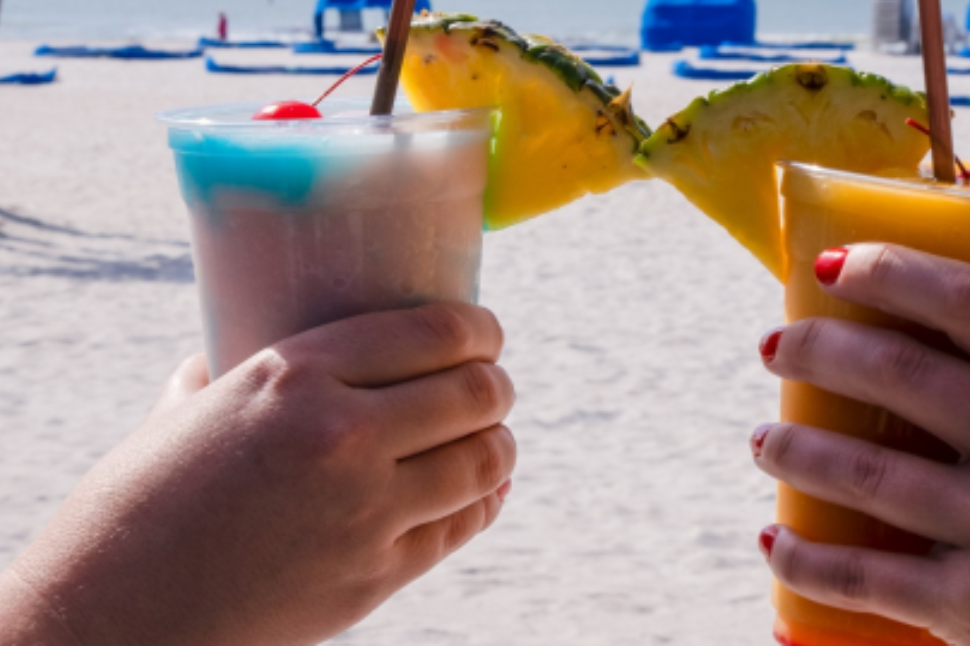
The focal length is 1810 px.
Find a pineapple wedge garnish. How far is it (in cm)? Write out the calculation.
Position in the image: (776, 133)
Endpoints: (649, 171), (923, 102)
Size in pixels = sqrt((923 - 649)^2 + (171 - 102)^2) = 283 px
Actual size: about 7.9 cm
Depth = focal length * actual size / size in pixels = 1810 * 7.9 / 283 = 50.5 cm
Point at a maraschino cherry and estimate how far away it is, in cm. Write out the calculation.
Position in the image: (306, 106)
Endpoints: (253, 118), (380, 58)
Size in pixels = sqrt((380 - 253)^2 + (118 - 58)^2) = 140 px
Actual size: about 3.9 cm
Depth = focal length * actual size / size in pixels = 1810 * 3.9 / 140 = 50.4 cm
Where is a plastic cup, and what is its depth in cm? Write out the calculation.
Position in the image: (325, 217)
Endpoints: (193, 238), (483, 188)
Size in pixels = sqrt((483 - 193)^2 + (238 - 188)^2) = 294 px
Actual size: about 8.0 cm
Depth = focal length * actual size / size in pixels = 1810 * 8.0 / 294 = 49.3 cm
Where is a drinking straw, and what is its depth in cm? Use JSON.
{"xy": [930, 13], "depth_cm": 47.0}
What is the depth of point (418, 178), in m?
0.495
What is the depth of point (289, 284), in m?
0.492
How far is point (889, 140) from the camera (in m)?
0.504
